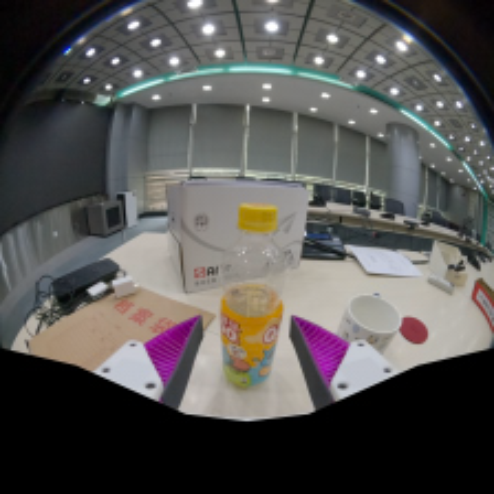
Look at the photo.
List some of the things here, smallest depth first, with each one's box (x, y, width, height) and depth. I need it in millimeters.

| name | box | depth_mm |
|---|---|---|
| orange juice bottle | [221, 203, 66, 185] | 144 |
| white mug | [337, 293, 64, 58] | 254 |
| white power adapter | [86, 282, 22, 16] | 303 |
| white power adapter | [112, 276, 27, 22] | 331 |
| white cardboard box | [165, 181, 144, 112] | 341 |
| white paper sheet | [346, 245, 75, 33] | 559 |
| black office chair | [384, 198, 22, 18] | 2857 |
| black office chair | [313, 183, 20, 20] | 4854 |
| black office chair | [333, 187, 20, 18] | 5013 |
| black office chair | [353, 190, 13, 17] | 5181 |
| black office chair | [368, 192, 14, 18] | 5291 |

